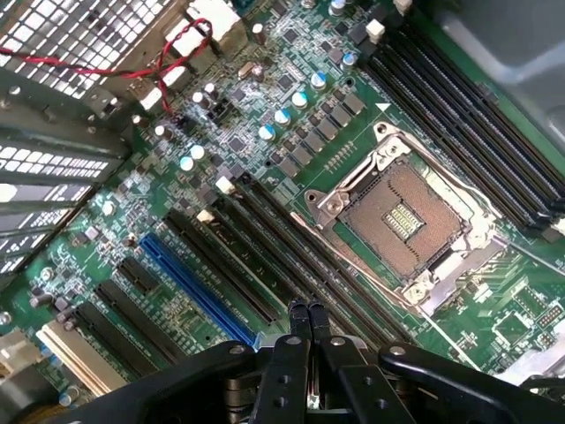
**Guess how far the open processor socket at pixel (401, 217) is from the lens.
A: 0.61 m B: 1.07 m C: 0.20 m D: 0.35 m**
C

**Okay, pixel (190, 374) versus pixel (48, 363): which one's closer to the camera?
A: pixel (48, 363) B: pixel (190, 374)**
B

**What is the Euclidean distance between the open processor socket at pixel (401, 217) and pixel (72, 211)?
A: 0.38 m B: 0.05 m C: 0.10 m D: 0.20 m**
D

